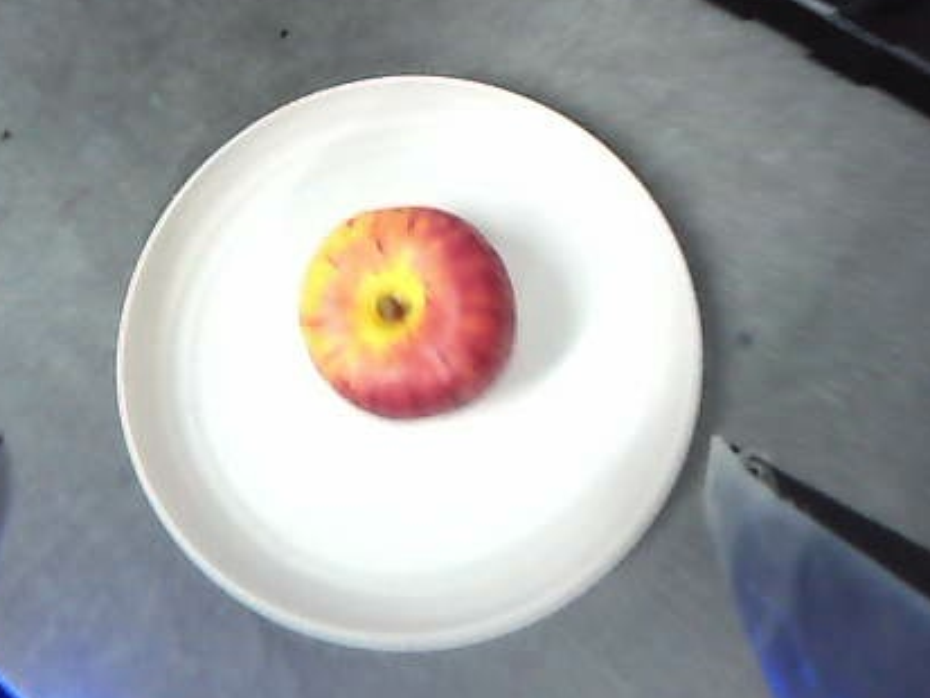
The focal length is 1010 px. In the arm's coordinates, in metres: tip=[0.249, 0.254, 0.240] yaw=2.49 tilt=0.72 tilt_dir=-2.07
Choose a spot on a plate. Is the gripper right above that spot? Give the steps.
Plate: pixel (361, 530)
Where the gripper would land: (461, 566)
Gap right in the picture ≈ -0.035 m
Gap up in the picture ≈ 0.013 m
Picture right, in the arm's axes = (cos(yaw), sin(yaw)) = (cos(2.49), sin(2.49)) = (-0.795, 0.606)
Picture up, in the arm's axes = (-sin(yaw), cos(yaw)) = (-0.606, -0.795)
Move = gap right * picture right + gap up * picture up = -0.035 * (-0.795, 0.606) + 0.013 * (-0.606, -0.795) = (0.020, -0.032) m
Target = tip + move = (0.249, 0.254) + (0.020, -0.032) = (0.269, 0.222) m
Distance to move = sqrt(0.020^2 + (-0.032)^2) = 0.038 m
Lined up (within 0.02 m)? 0.038 >= 0.02, so no
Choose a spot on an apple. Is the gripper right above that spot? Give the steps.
Apple: pixel (406, 296)
Where the gripper would land: (461, 566)
Gap right in the picture ≈ -0.014 m
Gap up in the picture ≈ 0.077 m
Picture right, in the arm's axes = (cos(yaw), sin(yaw)) = (cos(2.49), sin(2.49)) = (-0.795, 0.606)
Picture up, in the arm's axes = (-sin(yaw), cos(yaw)) = (-0.606, -0.795)
Move = gap right * picture right + gap up * picture up = -0.014 * (-0.795, 0.606) + 0.077 * (-0.606, -0.795) = (-0.036, -0.070) m
Target = tip + move = (0.249, 0.254) + (-0.036, -0.070) = (0.213, 0.184) m
Distance to move = sqrt((-0.036)^2 + (-0.070)^2) = 0.079 m
Lined up (within 0.02 m)? 0.079 >= 0.02, so no
